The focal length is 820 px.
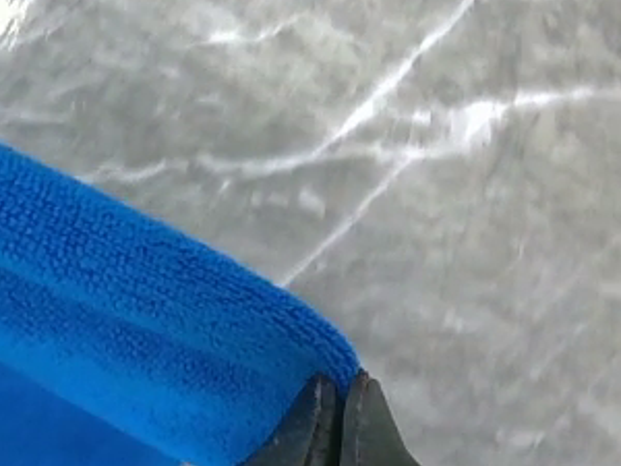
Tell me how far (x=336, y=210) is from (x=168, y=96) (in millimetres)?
55

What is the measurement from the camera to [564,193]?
25.2 centimetres

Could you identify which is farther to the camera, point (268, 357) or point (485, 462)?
point (485, 462)

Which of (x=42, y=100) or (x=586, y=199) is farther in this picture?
(x=586, y=199)

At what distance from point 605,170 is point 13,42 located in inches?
6.87

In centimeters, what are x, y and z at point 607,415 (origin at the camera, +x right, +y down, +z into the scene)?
(10.1, 6.2, 26.5)

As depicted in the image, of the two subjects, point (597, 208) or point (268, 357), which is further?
point (597, 208)

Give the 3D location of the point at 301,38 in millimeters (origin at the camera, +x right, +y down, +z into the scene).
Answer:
(-2, -53, 228)

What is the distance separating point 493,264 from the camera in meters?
0.249

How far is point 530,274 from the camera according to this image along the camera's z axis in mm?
252

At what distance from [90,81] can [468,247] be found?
0.117m

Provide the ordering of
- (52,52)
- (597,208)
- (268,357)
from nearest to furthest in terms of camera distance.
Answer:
1. (268,357)
2. (52,52)
3. (597,208)

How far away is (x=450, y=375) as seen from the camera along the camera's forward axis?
250mm

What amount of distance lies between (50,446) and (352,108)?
0.129 meters

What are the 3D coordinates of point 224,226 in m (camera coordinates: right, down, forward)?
(-0.024, -0.001, 0.229)

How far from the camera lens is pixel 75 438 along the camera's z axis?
232 millimetres

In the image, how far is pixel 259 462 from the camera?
10.0cm

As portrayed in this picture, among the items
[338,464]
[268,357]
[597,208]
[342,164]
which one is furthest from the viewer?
[597,208]

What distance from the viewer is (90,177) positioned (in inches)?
8.66

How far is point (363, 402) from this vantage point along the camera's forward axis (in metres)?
0.124

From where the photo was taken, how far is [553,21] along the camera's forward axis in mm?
244

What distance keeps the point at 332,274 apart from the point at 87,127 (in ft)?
0.254

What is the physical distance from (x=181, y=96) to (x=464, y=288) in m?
0.100
